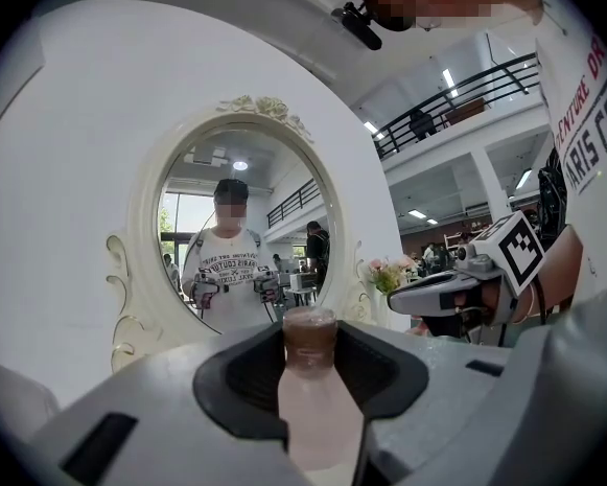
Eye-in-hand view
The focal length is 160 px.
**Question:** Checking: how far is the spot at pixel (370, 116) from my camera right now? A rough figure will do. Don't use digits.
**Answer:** One hundred forty-eight inches.

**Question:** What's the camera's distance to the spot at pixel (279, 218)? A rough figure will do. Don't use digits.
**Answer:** Sixteen inches.

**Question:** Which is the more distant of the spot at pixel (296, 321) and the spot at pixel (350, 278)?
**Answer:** The spot at pixel (350, 278).

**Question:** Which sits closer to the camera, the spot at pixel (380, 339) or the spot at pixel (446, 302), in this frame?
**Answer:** The spot at pixel (380, 339).

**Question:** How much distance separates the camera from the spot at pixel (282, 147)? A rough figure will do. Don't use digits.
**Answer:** Seventeen inches.

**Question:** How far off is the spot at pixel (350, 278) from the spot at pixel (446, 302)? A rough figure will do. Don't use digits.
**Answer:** Thirteen inches.

